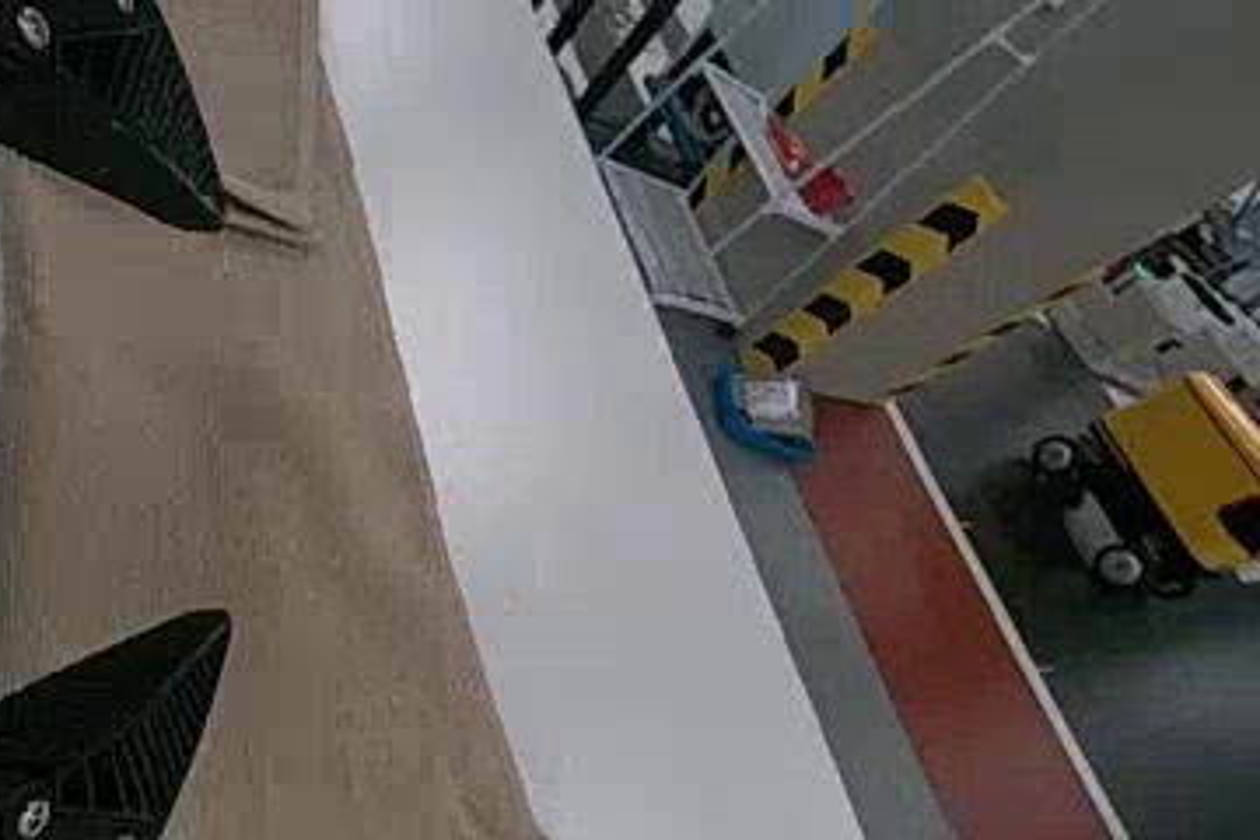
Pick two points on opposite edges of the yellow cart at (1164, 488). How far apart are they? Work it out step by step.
True span ≈ 68.8 cm
Opposite edges: (1129, 409), (1200, 569)
Apparent span = √((1200 − 1129)² + (569 − 409)²) = 175 px
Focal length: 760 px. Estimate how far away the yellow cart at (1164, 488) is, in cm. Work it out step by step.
Distance = focal length × true span ÷ apparent span = 760 × 68.8 ÷ 175 = 298.8 cm
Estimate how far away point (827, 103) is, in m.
2.226
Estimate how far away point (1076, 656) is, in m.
2.723
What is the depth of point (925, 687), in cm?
205.8
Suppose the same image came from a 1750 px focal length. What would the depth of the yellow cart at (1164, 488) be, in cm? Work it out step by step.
Distance = focal length × true span ÷ apparent span = 1750 × 68.8 ÷ 175 = 688.0 cm
